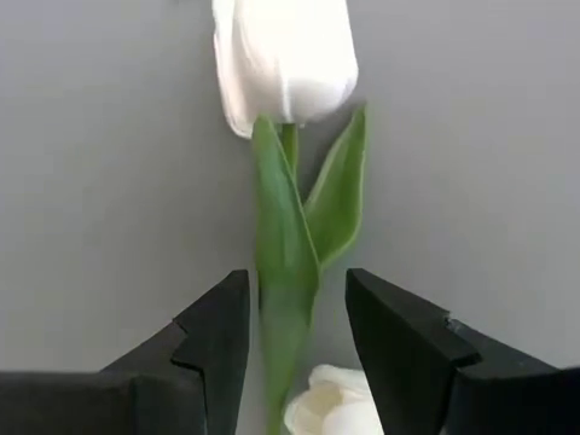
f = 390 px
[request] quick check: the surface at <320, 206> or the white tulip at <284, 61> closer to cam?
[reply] The white tulip at <284, 61>
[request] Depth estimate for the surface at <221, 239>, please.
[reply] ~11.9 cm
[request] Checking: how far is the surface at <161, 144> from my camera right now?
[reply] ~10.8 cm
